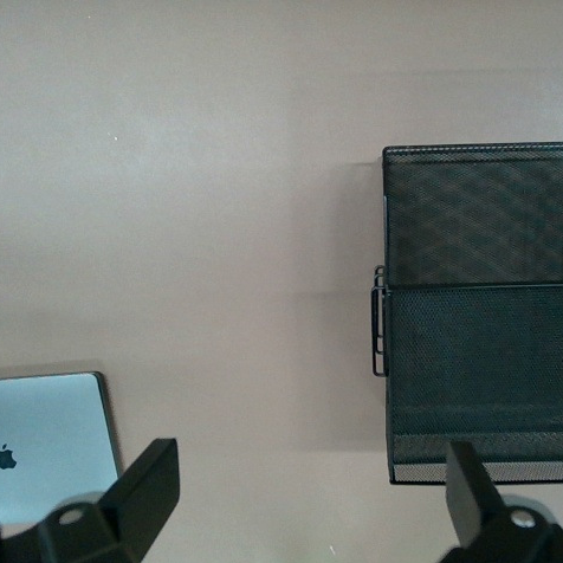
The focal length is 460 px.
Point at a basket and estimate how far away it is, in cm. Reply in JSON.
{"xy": [513, 304], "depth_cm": 56.6}
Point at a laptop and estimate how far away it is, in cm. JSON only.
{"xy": [40, 437], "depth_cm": 62.0}
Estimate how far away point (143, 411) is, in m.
0.61
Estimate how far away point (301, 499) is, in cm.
63.0
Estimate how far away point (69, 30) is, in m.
0.53
